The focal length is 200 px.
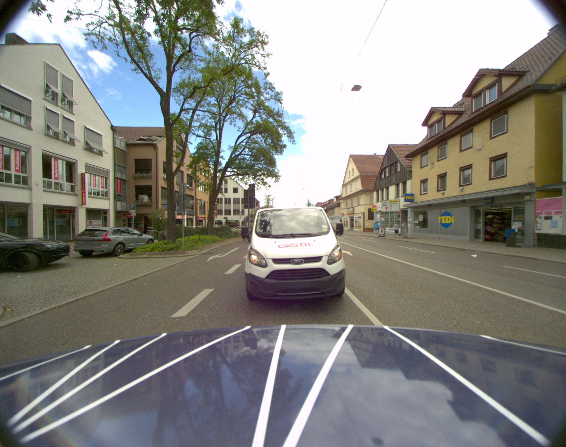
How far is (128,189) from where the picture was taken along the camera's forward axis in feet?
79.8

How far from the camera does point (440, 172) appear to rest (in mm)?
17553

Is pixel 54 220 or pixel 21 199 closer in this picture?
pixel 21 199

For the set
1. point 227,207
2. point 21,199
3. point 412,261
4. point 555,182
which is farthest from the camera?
point 227,207

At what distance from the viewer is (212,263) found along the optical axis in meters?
9.20

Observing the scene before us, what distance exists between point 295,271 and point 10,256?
428 inches

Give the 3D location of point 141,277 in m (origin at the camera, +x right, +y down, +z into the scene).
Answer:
(-4.83, 1.76, 6.72)

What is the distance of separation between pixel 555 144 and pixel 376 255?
1205cm

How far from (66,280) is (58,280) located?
29cm

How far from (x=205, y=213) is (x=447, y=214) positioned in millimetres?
36966

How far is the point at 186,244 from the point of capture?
1279 centimetres

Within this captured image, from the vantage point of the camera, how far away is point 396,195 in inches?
962

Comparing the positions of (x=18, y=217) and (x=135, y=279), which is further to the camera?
(x=18, y=217)

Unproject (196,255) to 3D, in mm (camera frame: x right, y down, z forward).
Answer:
(-4837, 1651, 10975)

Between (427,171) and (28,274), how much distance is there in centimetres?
2712

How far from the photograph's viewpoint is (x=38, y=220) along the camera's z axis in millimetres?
14423

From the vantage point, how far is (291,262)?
3275 millimetres

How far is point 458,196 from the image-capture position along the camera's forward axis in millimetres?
15691

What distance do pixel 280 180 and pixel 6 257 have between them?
692 inches

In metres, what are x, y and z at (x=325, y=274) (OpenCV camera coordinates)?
(0.68, 0.79, 3.24)

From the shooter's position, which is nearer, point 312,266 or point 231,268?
point 312,266

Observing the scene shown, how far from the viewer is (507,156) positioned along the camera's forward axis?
1224 centimetres

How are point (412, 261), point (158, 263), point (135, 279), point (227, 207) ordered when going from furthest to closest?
point (227, 207)
point (158, 263)
point (412, 261)
point (135, 279)
